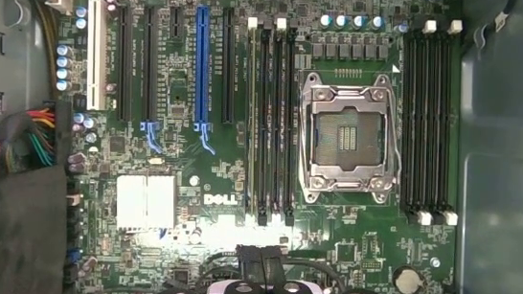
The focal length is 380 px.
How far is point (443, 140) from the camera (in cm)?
30.0
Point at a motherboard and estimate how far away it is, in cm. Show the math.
Pixel: (249, 95)
Edge pixels: (75, 116), (458, 122)
Size in pixels = sqrt((458 - 75)^2 + (122 - 116)^2) = 383 px
True size ≈ 30.5 cm
Distance from the camera = focal length * true size / size in pixels = 380 * 30.5 / 383 = 30.3 cm
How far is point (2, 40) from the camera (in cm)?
24.2
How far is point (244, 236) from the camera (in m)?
0.303
